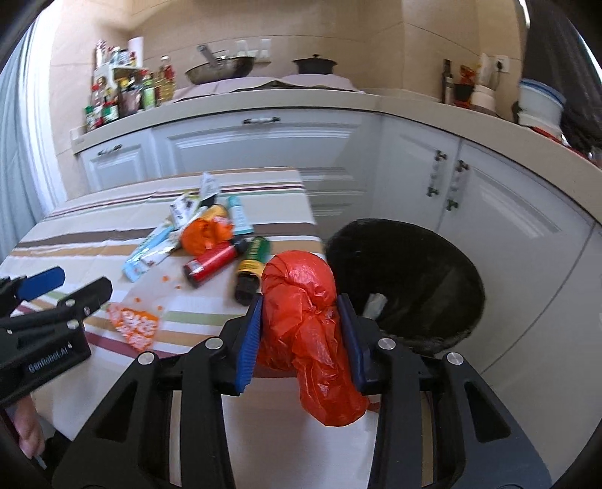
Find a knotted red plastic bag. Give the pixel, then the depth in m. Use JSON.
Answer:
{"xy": [305, 316], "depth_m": 0.096}

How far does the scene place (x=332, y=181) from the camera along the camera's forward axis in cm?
82.7

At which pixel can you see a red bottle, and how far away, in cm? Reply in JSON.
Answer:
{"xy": [213, 263], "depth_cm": 19.7}

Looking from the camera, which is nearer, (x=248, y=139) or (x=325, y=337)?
(x=325, y=337)

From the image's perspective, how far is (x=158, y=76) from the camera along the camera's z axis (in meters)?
0.703

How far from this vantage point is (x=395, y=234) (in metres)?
0.421

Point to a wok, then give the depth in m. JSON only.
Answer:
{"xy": [220, 70], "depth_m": 0.671}

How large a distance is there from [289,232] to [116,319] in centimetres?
20.1

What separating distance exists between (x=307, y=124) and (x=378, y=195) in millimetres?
365

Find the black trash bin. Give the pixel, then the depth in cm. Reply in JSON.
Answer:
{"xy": [444, 331], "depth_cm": 31.9}

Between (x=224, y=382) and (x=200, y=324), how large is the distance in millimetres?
114

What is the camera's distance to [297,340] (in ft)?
0.285

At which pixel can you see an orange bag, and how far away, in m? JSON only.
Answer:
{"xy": [205, 233], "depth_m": 0.212}

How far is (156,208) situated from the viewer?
0.325 metres

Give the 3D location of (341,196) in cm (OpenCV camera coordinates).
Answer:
(15.0, -17.5, 86.7)

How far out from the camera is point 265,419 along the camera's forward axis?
0.347 feet

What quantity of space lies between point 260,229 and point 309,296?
17.7cm

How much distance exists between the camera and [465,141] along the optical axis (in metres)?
0.360

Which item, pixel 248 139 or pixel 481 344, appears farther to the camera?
pixel 248 139

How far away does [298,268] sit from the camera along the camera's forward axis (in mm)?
113

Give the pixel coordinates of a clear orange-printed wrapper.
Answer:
[132, 320]

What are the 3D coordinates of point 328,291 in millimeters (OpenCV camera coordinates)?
(13, 24, 111)

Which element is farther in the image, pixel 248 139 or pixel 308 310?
pixel 248 139
